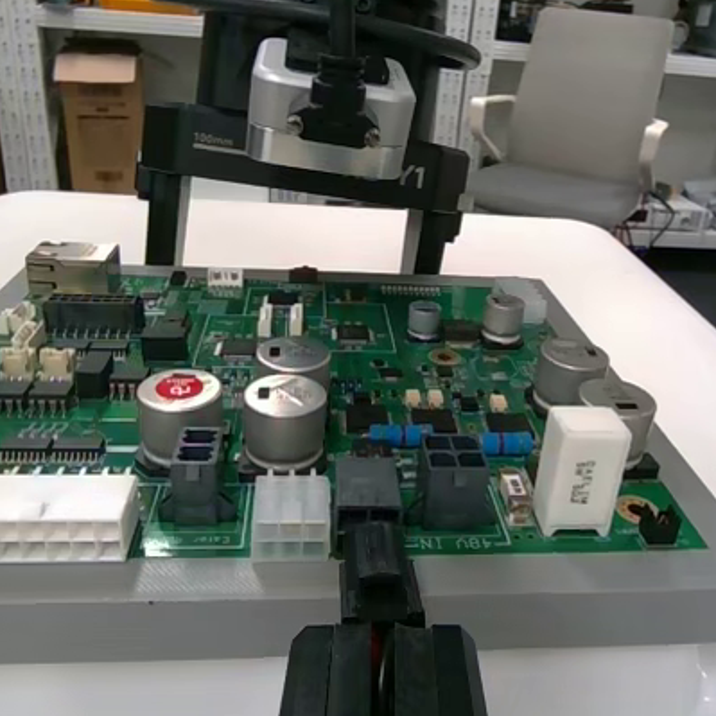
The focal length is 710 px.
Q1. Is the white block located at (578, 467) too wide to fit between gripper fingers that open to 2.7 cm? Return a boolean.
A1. False

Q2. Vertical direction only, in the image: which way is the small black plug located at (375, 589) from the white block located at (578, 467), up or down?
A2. Down.

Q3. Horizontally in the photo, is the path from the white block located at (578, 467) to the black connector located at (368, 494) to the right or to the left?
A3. Left.

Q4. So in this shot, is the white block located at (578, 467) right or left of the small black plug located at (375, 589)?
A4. Right.

